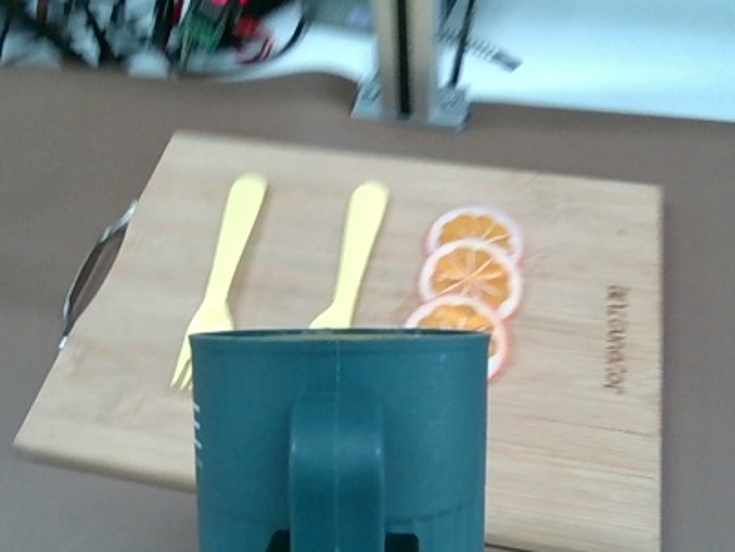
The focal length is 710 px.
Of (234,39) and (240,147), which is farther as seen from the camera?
(234,39)

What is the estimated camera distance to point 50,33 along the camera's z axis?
60.0 centimetres

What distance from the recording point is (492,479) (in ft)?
1.102

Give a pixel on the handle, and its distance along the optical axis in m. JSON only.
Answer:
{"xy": [335, 512], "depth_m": 0.135}

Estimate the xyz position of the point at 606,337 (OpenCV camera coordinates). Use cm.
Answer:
(12.9, 3.3, 37.9)

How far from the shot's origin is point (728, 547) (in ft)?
1.051

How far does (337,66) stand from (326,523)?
0.494 m

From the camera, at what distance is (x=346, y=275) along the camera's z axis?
41.4 centimetres

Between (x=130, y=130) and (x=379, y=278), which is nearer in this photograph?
(x=379, y=278)

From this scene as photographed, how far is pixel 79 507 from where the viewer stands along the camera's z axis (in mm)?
360

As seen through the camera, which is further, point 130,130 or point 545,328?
point 130,130

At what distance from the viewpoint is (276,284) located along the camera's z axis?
418 millimetres

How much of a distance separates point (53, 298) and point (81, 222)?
6.4 cm

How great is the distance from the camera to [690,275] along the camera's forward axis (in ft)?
1.375

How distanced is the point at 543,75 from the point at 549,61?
0.77 inches

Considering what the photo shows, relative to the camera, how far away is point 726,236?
0.435 m

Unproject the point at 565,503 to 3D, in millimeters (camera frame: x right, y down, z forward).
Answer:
(94, 108, 326)

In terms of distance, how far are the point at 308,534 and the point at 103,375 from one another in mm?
287
